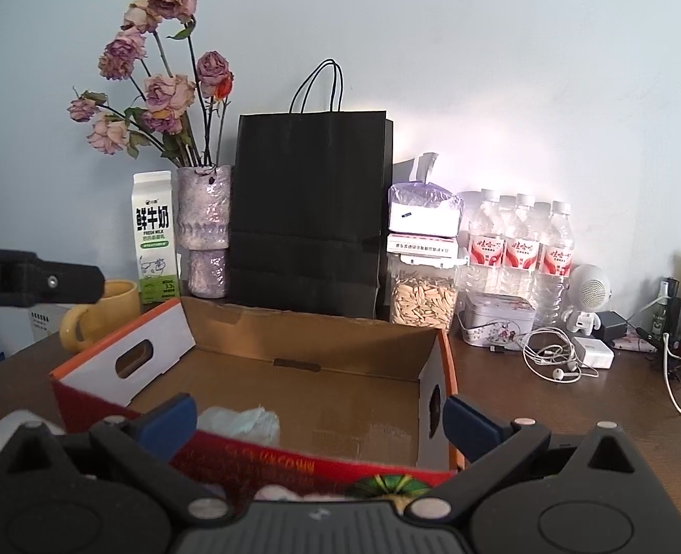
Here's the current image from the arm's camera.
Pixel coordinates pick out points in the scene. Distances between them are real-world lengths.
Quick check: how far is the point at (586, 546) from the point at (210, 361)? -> Roughly 0.454 meters.
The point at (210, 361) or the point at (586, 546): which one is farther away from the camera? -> The point at (210, 361).
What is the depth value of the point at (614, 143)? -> Roughly 0.519 meters.
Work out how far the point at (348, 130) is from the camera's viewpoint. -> Roughly 0.538 meters.
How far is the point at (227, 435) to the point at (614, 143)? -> Roughly 0.728 meters.
